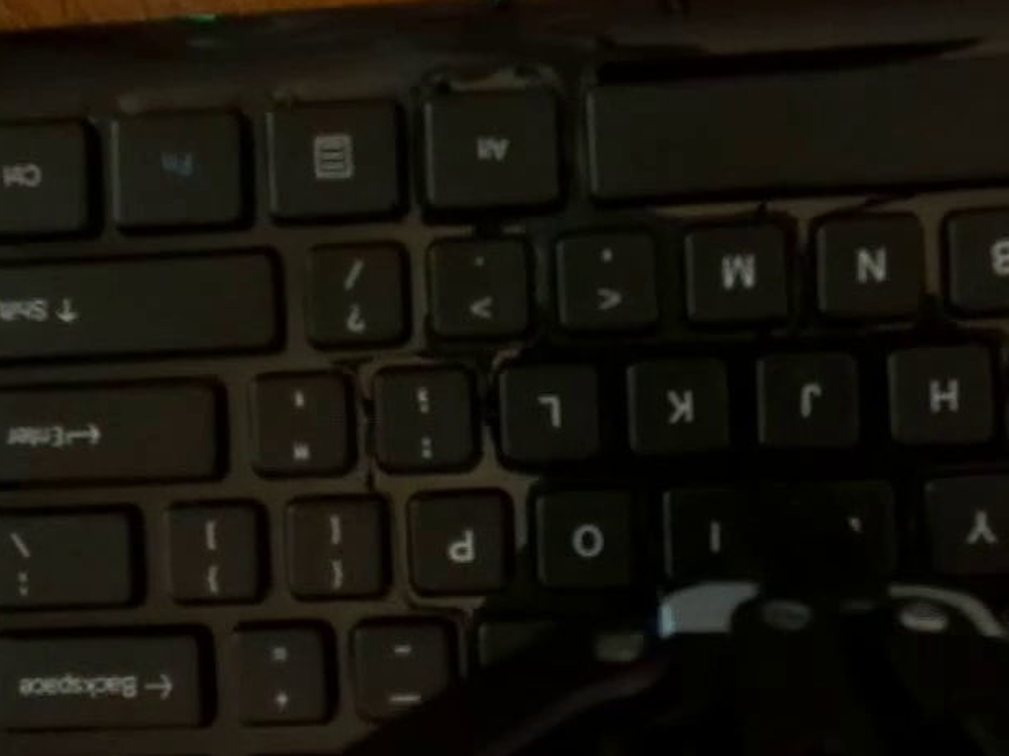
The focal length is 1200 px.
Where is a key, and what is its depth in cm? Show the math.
Location: (98, 681)
Endpoints: (99, 631), (101, 727)
Apparent span = √((101 − 99)² + (727 − 631)²) = 96 px
Real span ≈ 1.5 cm
Depth = focal length × real span / apparent span = 1200 × 1.5 / 96 = 18.8 cm
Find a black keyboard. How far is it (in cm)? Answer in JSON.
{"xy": [134, 376], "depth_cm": 18.3}
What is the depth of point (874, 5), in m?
0.175
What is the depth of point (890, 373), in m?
0.173
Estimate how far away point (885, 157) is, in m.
0.172
